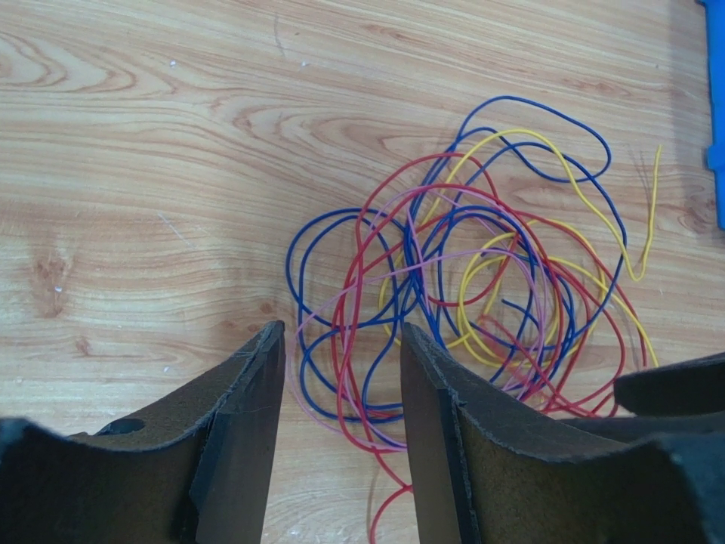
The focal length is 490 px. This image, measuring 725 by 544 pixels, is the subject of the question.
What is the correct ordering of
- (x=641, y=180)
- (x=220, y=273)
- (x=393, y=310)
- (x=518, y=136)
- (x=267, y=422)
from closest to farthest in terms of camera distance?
1. (x=267, y=422)
2. (x=220, y=273)
3. (x=393, y=310)
4. (x=518, y=136)
5. (x=641, y=180)

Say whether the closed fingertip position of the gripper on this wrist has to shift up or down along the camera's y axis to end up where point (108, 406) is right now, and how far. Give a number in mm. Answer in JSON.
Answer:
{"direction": "down", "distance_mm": 35}

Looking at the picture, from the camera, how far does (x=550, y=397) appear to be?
26.9 centimetres

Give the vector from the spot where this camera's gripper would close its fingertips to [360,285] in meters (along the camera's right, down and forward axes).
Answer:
(0.005, -0.014, 0.091)

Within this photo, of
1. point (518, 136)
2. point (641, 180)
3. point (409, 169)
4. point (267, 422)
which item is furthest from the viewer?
point (641, 180)

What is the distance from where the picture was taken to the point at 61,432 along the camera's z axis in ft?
0.627

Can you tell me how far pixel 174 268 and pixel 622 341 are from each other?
0.824 ft

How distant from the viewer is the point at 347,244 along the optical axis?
248mm

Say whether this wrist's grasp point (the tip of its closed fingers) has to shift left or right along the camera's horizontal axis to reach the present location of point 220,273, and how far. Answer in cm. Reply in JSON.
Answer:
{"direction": "left", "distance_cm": 6.0}

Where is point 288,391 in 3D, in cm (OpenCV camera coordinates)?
(-3.4, 5.5, 22.4)

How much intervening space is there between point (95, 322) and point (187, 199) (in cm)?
6.8

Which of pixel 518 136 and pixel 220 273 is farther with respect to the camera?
pixel 518 136

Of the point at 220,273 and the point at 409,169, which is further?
the point at 409,169

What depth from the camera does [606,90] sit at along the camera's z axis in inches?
12.93

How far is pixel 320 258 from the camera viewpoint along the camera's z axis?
0.792 ft

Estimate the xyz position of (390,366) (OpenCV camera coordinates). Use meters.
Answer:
(0.013, 0.046, 0.242)

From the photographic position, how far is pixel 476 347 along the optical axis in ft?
0.853

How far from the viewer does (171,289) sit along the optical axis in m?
0.216

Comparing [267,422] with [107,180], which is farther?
[107,180]

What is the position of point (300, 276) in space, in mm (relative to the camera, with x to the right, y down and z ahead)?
(-30, 2, 236)

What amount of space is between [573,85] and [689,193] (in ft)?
0.355

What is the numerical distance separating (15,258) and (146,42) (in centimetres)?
11.9

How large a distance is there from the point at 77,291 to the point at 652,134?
0.357 meters

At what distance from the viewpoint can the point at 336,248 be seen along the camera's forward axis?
245 mm

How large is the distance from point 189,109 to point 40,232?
8.8 centimetres

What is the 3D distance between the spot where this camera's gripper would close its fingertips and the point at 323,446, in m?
0.097

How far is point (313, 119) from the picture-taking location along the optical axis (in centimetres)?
25.5
